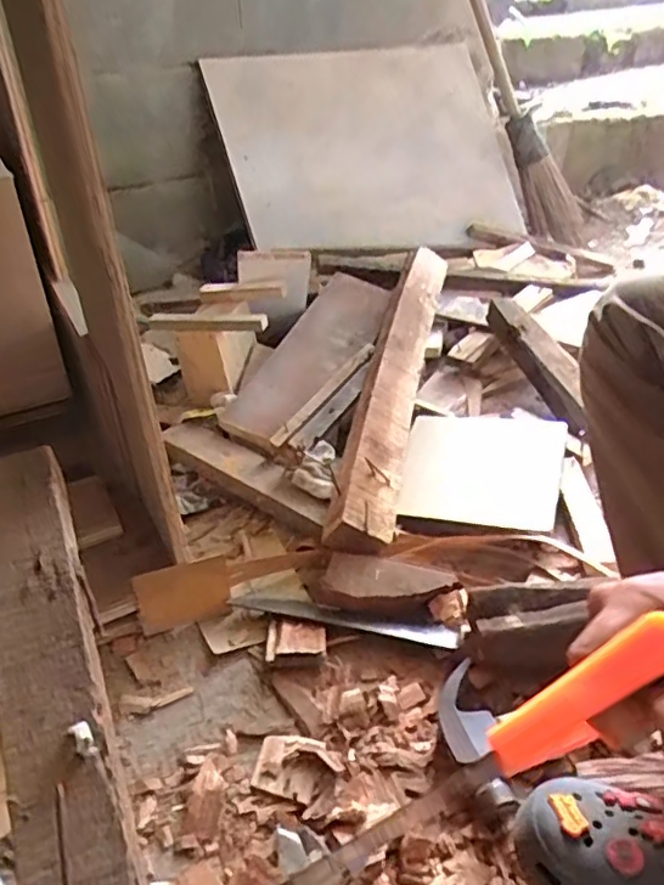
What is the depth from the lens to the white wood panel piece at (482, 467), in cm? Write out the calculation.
Edge pixels: (403, 471), (562, 471)
True size parallel to the image plane ~ 21.2 cm
Apparent size = 562 - 403 = 159 px
Focal length ~ 690 px
Distance = focal length * true size / apparent size = 690 * 21.2 / 159 = 92.0 cm
